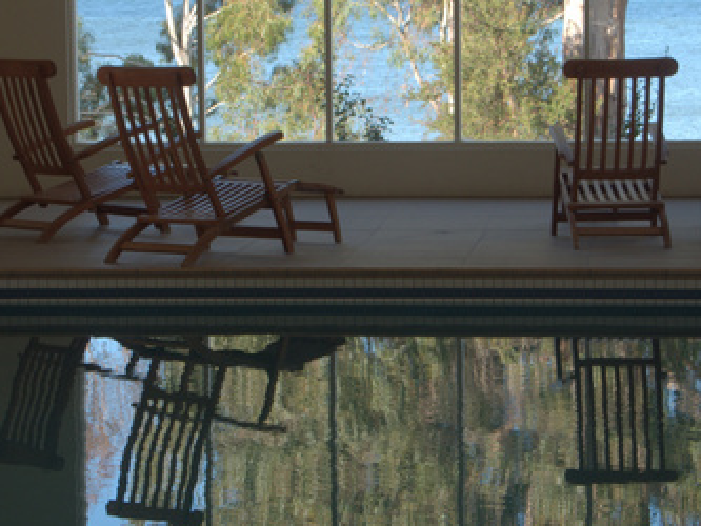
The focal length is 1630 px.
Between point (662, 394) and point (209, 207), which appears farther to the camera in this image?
point (209, 207)

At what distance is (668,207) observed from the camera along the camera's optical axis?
1009 cm

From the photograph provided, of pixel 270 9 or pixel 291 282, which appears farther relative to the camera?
pixel 270 9

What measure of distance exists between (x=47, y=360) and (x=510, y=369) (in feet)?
6.64

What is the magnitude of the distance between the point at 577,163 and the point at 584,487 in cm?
348

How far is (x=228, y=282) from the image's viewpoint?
26.5 ft

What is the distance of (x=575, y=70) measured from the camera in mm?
8324

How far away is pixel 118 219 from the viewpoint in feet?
32.6

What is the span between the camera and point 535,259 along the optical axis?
815 cm

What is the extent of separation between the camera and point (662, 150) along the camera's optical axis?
27.6ft

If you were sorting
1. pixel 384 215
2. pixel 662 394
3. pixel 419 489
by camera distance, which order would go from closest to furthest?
pixel 419 489 → pixel 662 394 → pixel 384 215

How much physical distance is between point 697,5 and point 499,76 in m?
1.37

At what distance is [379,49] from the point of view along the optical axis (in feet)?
35.4

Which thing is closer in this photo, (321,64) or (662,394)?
(662,394)

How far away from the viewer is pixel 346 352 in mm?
7196

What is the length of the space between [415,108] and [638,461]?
218 inches

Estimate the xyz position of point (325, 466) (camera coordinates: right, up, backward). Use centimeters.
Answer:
(-8, -69, -557)

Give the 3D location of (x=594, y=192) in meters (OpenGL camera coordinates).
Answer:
(1.31, 0.38, -8.65)

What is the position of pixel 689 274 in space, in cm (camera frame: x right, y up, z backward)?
(163, -6, -777)

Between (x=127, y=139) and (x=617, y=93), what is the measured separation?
8.26ft

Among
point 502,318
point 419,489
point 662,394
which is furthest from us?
point 502,318

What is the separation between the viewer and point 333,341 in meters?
7.43

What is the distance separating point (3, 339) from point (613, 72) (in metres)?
3.35
